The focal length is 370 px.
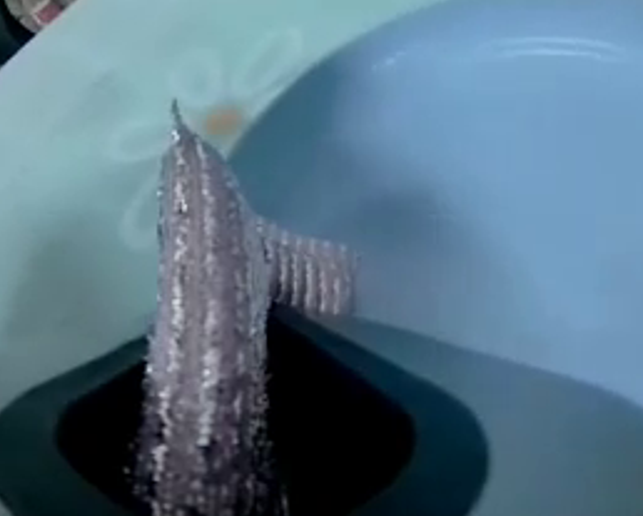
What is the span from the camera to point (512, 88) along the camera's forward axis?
0.145 m

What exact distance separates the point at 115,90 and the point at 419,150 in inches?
8.48

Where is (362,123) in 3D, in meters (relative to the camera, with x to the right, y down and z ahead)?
(0.019, -0.055, 0.155)

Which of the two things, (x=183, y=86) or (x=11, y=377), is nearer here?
(x=11, y=377)

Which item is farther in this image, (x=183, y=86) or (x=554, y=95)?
(x=183, y=86)

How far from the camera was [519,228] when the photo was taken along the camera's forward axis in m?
0.133

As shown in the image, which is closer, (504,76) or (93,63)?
(504,76)

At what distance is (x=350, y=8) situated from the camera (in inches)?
7.94

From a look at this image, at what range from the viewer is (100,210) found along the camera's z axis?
184 mm

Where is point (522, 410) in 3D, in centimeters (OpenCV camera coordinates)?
(5.9, 4.7, 11.3)

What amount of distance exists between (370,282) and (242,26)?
0.645 feet

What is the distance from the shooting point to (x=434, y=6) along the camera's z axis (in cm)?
13.9

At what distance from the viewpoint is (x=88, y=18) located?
29.7cm

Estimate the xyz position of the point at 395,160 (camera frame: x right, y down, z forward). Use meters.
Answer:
(0.031, -0.038, 0.152)

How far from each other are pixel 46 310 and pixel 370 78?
19.3 cm

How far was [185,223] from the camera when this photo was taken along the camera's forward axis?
8.2cm

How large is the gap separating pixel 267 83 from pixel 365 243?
0.363 ft

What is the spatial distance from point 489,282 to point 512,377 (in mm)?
31

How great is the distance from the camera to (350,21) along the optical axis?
0.196 meters

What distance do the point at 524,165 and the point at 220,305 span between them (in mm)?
123

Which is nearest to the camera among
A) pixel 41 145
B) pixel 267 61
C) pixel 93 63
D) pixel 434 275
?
pixel 434 275

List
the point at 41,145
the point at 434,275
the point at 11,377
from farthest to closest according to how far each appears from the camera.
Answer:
1. the point at 41,145
2. the point at 11,377
3. the point at 434,275

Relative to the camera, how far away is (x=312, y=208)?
0.148 meters
